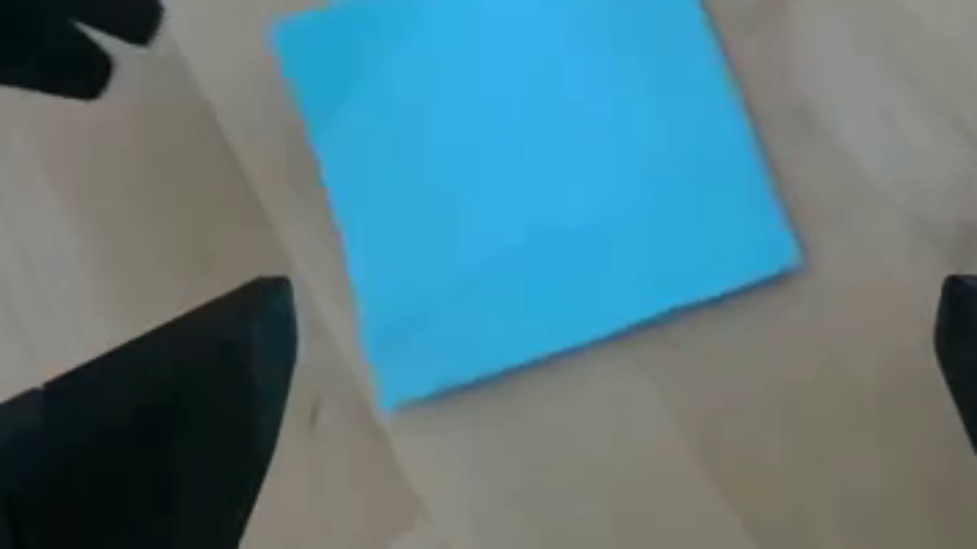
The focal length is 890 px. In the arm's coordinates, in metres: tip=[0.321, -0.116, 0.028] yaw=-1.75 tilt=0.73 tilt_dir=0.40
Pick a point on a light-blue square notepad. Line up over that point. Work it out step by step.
Light-blue square notepad: pixel (558, 207)
Going straight down, the gripper lands at: (688, 322)
Gap right in the picture ≈ -0.020 m
Gap up in the picture ≈ 0.020 m
Picture right, in the arm's axes = (cos(yaw), sin(yaw)) = (cos(-1.75), sin(-1.75)) = (-0.178, -0.984)
Picture up, in the arm's axes = (-sin(yaw), cos(yaw)) = (0.984, -0.178)
Move = gap right × picture right + gap up × picture up = -0.020 × (-0.178, -0.984) + 0.020 × (0.984, -0.178) = (0.023, 0.016) m
Goal = tip + move = (0.321, -0.116) + (0.023, 0.016) = (0.344, -0.100) m
Length of the move = √(0.023² + 0.016²) = 0.028 m
Already lined up (within 0.02 m)? 0.028 ≥ 0.02, so no
